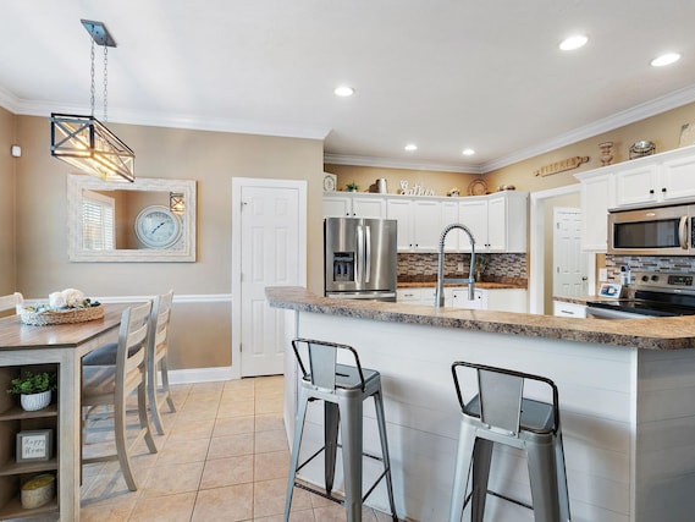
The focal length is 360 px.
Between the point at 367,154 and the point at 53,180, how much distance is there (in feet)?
11.3

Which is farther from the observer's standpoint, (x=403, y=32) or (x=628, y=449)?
(x=403, y=32)

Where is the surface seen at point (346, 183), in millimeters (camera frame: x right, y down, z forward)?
(-12, -1070, 5059)

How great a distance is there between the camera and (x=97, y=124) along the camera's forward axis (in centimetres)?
216

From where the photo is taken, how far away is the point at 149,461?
2319 millimetres

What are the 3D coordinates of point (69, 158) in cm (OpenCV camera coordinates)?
(-162, -60, 214)

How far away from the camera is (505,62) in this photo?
2.53 m

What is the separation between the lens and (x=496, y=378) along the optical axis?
1.16m

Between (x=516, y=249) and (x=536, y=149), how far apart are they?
1275 millimetres

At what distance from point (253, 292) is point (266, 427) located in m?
1.47

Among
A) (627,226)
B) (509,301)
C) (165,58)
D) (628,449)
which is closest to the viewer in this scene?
(628,449)

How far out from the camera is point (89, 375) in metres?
2.21

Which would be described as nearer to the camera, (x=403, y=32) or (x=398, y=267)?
(x=403, y=32)

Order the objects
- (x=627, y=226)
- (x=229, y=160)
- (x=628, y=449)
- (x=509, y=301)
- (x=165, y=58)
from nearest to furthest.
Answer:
1. (x=628, y=449)
2. (x=165, y=58)
3. (x=627, y=226)
4. (x=229, y=160)
5. (x=509, y=301)

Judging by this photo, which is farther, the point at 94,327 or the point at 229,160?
the point at 229,160

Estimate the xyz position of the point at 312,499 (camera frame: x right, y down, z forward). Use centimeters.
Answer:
(-19, 127, 194)

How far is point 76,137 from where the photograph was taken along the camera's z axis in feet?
6.86

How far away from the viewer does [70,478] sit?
1.74m

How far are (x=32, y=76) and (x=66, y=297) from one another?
6.25ft

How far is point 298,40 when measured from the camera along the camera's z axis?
2.31 m

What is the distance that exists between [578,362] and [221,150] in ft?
11.7

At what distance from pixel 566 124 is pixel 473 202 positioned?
1.61 metres

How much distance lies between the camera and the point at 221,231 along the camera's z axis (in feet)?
12.4
